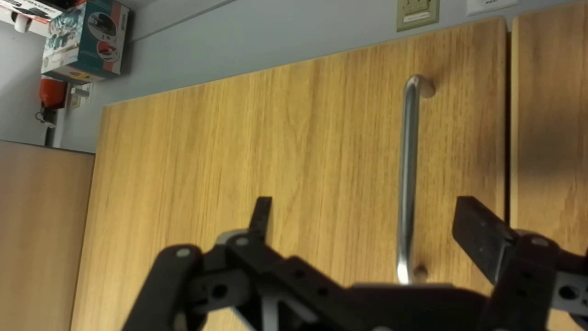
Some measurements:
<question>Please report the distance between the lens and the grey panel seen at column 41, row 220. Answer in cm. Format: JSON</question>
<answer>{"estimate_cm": 38.3}</answer>
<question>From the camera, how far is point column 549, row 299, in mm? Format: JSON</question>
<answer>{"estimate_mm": 82}</answer>
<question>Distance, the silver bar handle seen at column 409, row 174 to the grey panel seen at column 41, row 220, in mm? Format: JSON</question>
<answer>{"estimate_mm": 413}</answer>
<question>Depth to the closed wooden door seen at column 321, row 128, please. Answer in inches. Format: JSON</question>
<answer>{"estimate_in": 8.8}</answer>
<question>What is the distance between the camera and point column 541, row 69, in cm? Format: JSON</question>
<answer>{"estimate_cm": 15.9}</answer>
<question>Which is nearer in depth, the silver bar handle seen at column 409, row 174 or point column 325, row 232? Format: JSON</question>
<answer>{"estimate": "silver bar handle seen at column 409, row 174"}</answer>
